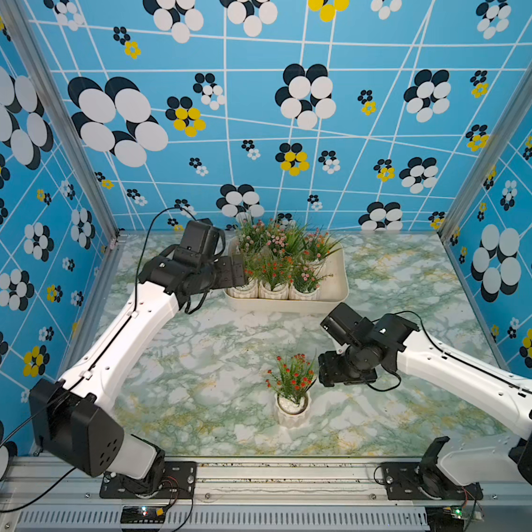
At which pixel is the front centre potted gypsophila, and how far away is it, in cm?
(291, 381), 73.8 cm
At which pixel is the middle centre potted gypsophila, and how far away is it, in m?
(306, 275), 0.932 m
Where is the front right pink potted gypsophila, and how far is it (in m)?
(287, 241), 0.998 m
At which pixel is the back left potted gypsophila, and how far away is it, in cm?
(254, 238), 102.8 cm
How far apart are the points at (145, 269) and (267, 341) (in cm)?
50.3
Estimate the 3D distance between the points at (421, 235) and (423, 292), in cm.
25.5
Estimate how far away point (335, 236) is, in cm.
122.7
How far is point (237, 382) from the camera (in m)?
0.895
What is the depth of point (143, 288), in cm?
52.1
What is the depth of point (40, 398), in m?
0.412
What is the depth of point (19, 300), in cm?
79.7
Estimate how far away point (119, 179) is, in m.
1.097
